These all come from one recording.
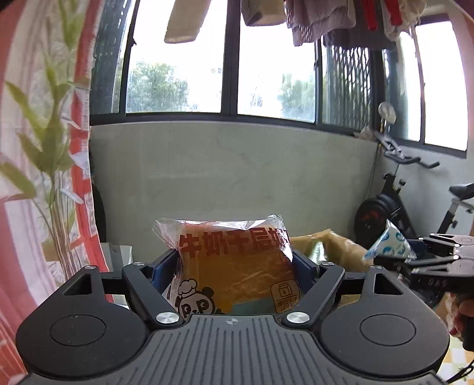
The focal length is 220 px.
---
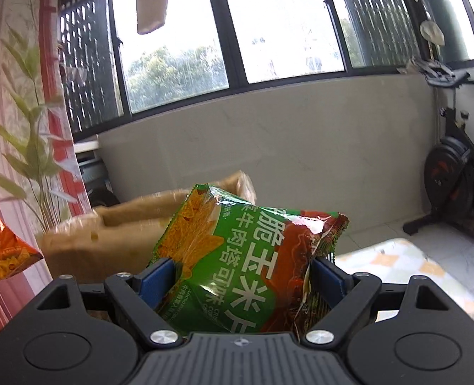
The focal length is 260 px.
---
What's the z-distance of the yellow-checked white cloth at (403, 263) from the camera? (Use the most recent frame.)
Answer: approximately 1.4 feet
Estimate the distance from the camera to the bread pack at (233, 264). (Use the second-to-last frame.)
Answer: approximately 0.4 feet
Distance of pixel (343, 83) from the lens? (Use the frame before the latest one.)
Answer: approximately 5.5 feet
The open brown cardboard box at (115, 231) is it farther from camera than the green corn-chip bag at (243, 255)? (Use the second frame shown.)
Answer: yes
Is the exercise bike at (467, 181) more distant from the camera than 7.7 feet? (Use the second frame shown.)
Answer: no
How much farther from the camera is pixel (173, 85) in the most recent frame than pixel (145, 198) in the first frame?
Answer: 0.8 feet
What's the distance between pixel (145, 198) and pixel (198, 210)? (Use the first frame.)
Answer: approximately 1.2 feet
